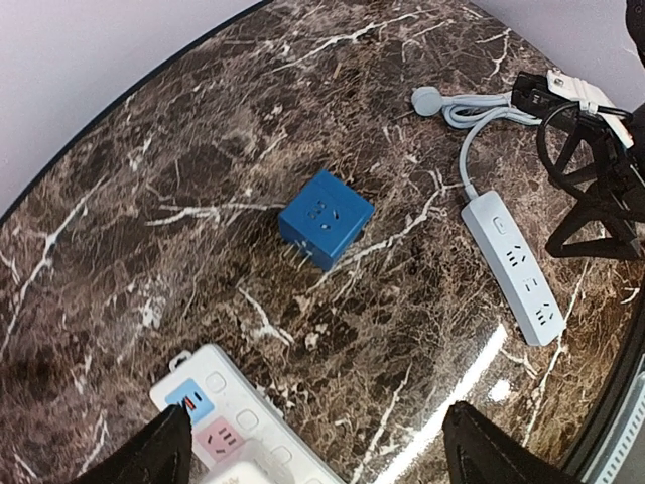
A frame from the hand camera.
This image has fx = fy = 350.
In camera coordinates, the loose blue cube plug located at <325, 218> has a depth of 11.1 in.
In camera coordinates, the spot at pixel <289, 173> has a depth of 14.1 in.
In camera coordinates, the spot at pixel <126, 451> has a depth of 2.4 in.
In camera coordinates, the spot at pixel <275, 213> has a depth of 13.6 in.
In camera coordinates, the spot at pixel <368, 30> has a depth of 17.1 in.
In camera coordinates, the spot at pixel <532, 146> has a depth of 15.5 in.
